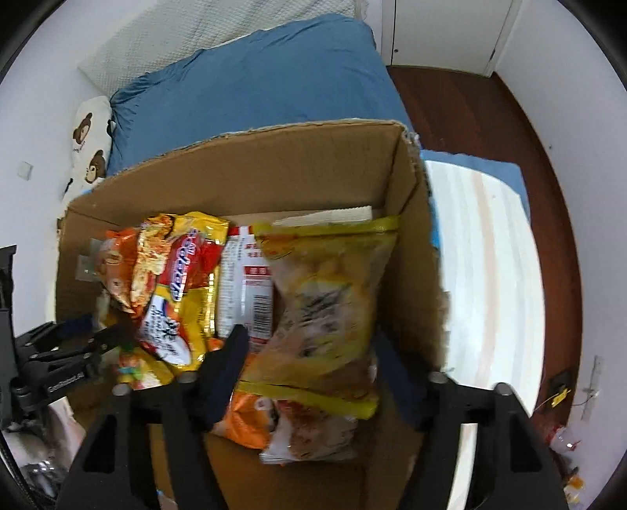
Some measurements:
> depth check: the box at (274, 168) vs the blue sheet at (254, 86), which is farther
The blue sheet.
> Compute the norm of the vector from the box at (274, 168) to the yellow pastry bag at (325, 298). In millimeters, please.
80 millimetres.
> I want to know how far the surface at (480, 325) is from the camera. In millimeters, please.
156 millimetres.
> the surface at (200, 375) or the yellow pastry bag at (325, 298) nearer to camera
The surface at (200, 375).
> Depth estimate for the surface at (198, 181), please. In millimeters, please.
145 millimetres.
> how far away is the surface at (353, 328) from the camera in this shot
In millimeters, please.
113 millimetres.
